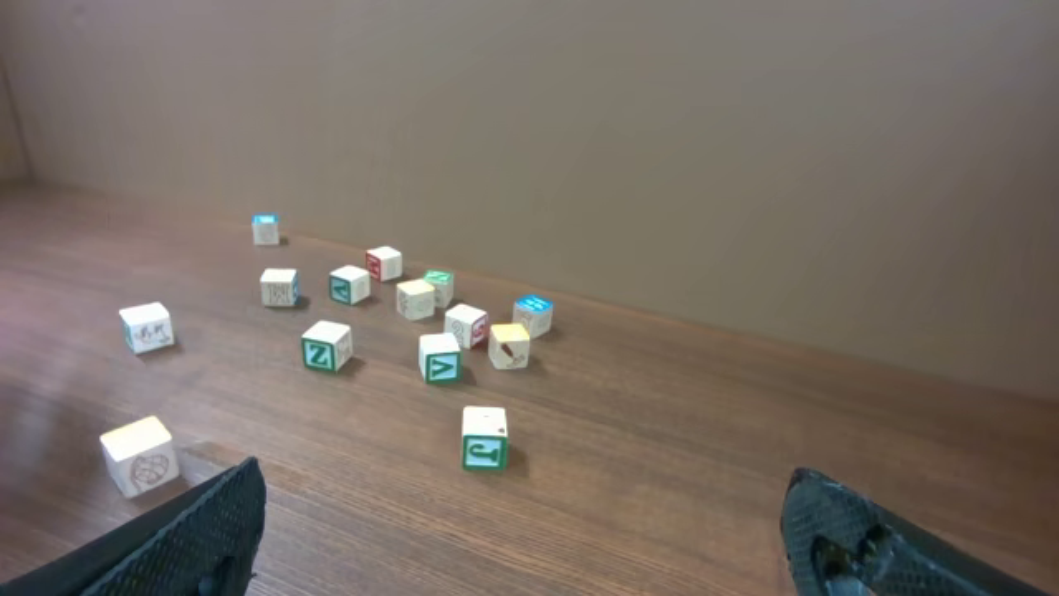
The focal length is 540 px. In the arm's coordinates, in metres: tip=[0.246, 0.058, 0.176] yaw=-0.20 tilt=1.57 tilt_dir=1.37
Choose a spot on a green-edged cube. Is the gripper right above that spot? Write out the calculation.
Green-edged cube: at (482, 437)
Where the gripper would land: below the image
Gap right in the image ≈ -0.012 m
Gap up in the image ≈ 0.210 m
Image right, in the arm's axes = (cos(yaw), sin(yaw)) = (cos(-0.20), sin(-0.20)) = (0.980, -0.199)
Image up, in the arm's axes = (-sin(yaw), cos(yaw)) = (0.199, 0.980)
Move = gap right * image right + gap up * image up = -0.012 * (0.980, -0.199) + 0.210 * (0.199, 0.980) = (0.030, 0.208) m
New position = tip + move = (0.246, 0.058) + (0.030, 0.208) = (0.276, 0.266) m
Distance to move = sqrt(0.030^2 + 0.208^2) = 0.210 m
Lined up (within 0.02 m)? 0.210 >= 0.02, so no
